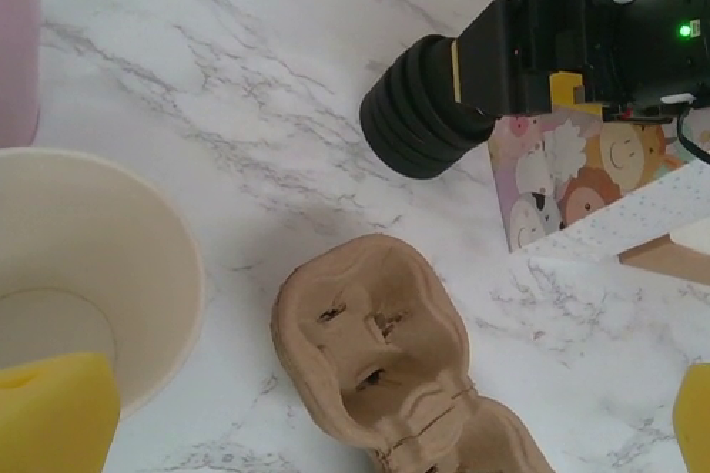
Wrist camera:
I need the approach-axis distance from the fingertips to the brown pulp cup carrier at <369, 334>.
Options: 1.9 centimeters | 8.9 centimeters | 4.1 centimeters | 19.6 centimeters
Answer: 19.6 centimeters
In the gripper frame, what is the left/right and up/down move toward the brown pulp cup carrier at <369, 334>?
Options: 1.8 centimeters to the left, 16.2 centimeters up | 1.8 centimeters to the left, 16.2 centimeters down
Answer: 1.8 centimeters to the left, 16.2 centimeters down
